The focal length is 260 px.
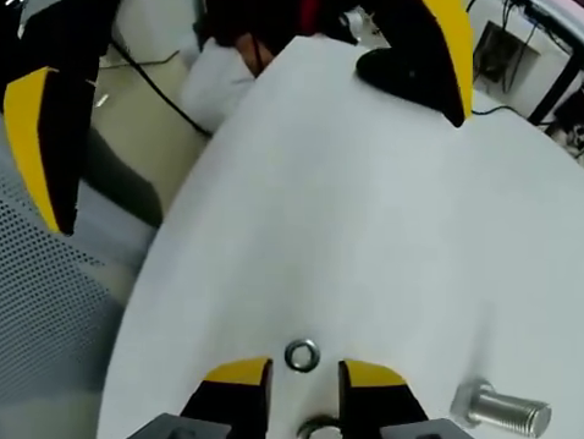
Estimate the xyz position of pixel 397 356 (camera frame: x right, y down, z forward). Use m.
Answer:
(0.060, 0.076, 0.123)

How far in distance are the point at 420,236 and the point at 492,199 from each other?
0.09m

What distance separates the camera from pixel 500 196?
0.17 m

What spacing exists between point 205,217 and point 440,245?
156 millimetres

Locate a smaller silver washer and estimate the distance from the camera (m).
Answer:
(303,355), 0.126 m

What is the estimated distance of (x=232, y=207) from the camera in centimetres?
16.6

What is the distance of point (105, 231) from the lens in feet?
0.44

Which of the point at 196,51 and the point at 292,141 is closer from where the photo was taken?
the point at 292,141

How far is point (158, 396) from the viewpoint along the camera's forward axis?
0.12 meters

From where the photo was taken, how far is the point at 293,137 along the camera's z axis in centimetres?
19.0

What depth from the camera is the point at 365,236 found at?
0.15 meters

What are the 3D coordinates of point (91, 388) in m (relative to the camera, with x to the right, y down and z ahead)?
(-0.149, 0.116, 0.115)

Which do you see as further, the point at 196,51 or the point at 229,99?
the point at 196,51

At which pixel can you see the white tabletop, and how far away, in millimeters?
(383, 220), 159 millimeters

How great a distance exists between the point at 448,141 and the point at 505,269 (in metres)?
0.12

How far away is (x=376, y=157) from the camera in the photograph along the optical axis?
18.1 cm

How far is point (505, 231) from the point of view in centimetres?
15.3

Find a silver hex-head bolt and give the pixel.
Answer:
(501,410)

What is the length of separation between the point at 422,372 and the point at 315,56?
29.7cm
